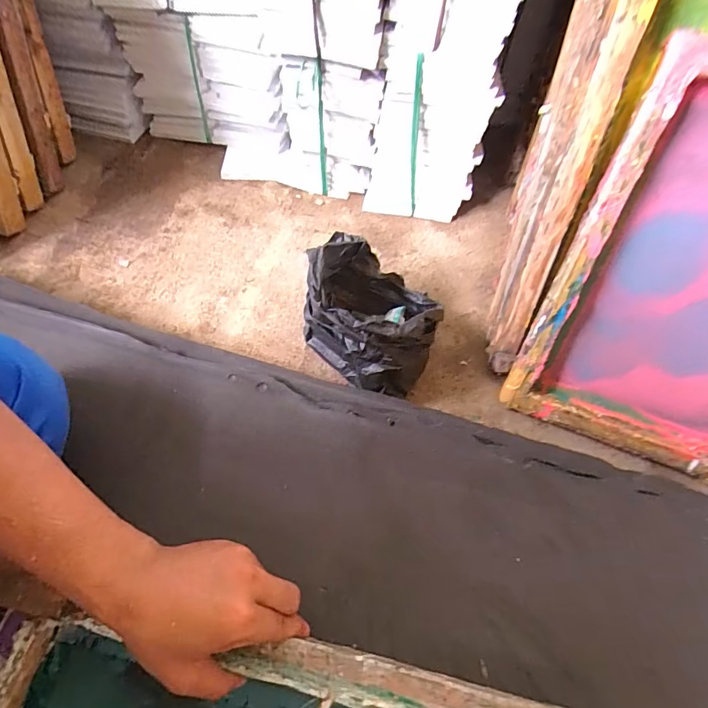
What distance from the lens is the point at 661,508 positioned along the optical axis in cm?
39.9

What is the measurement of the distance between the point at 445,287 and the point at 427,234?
0.110 m

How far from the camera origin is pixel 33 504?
0.928ft

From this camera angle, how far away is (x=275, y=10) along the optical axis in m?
0.507

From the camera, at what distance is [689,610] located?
0.374 meters

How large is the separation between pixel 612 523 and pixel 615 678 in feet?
0.401

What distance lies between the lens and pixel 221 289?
0.630 m

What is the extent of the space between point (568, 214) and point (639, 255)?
8.8 cm

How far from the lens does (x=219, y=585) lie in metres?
0.312

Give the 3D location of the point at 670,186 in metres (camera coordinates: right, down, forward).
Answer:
(0.313, -0.166, 0.422)

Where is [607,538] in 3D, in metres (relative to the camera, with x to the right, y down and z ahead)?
(0.233, 0.169, 0.392)

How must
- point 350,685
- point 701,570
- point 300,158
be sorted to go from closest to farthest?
point 350,685
point 701,570
point 300,158

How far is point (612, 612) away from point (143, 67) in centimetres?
96.6

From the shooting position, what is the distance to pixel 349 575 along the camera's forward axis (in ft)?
1.276

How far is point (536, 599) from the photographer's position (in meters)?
0.376

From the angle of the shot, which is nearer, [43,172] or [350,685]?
[350,685]

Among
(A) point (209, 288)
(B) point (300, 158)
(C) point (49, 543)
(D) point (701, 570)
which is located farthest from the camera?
(B) point (300, 158)

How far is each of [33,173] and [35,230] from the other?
3.45 inches

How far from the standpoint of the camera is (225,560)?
329mm

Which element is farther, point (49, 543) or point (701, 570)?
point (701, 570)

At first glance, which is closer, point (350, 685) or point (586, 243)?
point (350, 685)

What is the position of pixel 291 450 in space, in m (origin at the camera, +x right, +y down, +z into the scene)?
(-0.065, 0.101, 0.443)

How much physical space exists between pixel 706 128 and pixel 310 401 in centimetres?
45.7
